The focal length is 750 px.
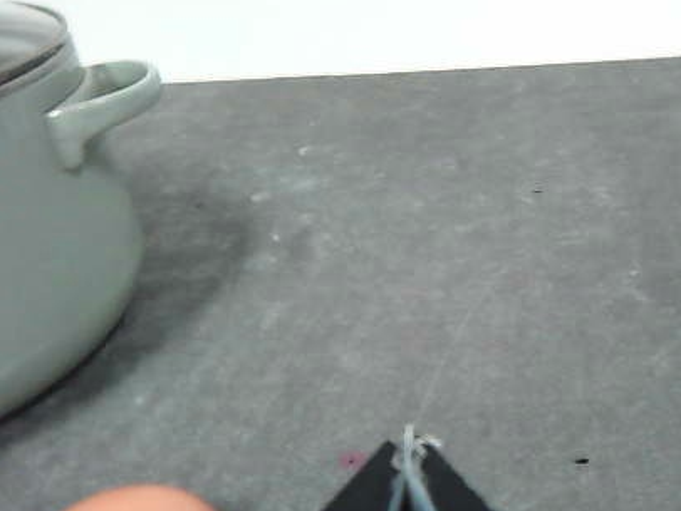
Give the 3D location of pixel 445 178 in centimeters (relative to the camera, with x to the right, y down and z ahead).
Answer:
(7.2, -5.3, 51.9)

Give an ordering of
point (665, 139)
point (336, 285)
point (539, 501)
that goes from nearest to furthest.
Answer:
point (539, 501), point (336, 285), point (665, 139)

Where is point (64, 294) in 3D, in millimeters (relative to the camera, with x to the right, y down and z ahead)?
(-113, 17, 326)

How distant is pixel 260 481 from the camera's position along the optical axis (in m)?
0.290

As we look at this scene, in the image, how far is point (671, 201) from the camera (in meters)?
0.449

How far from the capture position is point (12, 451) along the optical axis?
32.4 cm

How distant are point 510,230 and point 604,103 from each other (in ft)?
0.761

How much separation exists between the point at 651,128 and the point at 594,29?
7.29 inches

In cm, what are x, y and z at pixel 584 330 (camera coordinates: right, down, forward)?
(11.5, 3.5, 34.6)

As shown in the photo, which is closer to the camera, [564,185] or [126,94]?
[126,94]

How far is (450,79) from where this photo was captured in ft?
2.317

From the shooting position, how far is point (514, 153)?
0.541 meters

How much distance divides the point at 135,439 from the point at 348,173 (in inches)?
10.82

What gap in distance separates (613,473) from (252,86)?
56.8 cm

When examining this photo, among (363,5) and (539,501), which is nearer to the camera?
(539,501)

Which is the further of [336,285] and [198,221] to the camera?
[198,221]

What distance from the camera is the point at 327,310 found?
0.390 m

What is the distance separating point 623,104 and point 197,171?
33.9cm

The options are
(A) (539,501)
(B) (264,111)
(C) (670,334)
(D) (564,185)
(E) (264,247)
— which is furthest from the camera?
(B) (264,111)

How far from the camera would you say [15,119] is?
0.302 m

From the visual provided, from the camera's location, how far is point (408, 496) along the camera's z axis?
10.9cm

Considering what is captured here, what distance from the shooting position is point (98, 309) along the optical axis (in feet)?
1.126

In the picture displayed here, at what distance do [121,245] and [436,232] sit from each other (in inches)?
7.15
